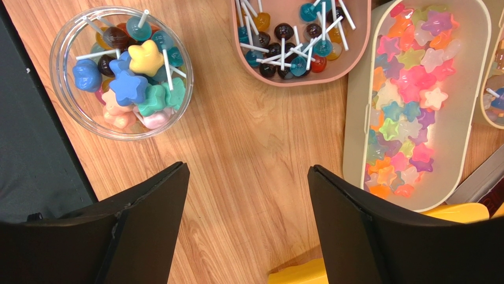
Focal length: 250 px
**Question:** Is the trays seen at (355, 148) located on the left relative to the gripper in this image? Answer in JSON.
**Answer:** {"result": false}

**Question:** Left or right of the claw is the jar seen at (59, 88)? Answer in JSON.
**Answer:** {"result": "left"}

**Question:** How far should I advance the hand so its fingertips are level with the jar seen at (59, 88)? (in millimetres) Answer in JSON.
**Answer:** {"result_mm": 38}

